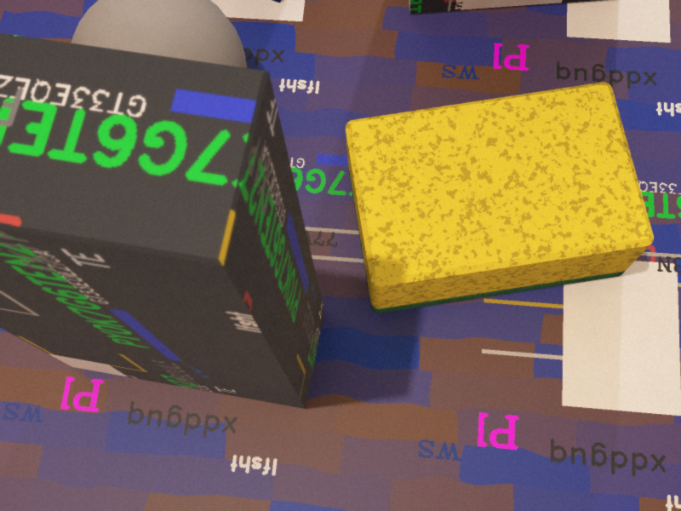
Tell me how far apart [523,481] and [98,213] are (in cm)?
21.0

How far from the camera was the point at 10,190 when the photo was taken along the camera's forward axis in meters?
0.151

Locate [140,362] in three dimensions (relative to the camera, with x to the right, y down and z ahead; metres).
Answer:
(-0.066, 0.035, 0.278)

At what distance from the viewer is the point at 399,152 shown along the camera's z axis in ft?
0.994

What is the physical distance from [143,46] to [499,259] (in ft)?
0.465

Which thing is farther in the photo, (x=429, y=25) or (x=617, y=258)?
(x=429, y=25)

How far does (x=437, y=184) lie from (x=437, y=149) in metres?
0.013

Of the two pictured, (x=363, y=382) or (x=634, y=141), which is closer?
(x=363, y=382)

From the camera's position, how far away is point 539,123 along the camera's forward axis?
0.304m

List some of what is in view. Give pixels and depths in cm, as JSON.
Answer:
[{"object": "sponge", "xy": [495, 197], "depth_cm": 29.6}]

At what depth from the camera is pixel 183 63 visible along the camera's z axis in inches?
6.19

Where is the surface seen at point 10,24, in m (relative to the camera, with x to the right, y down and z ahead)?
(-0.145, -0.102, 0.373)

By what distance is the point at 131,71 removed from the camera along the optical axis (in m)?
0.157

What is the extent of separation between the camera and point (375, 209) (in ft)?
0.973

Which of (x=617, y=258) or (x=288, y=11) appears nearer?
(x=617, y=258)

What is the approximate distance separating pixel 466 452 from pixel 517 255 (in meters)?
0.076

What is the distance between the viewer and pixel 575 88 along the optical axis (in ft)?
1.012

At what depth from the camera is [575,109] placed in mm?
305
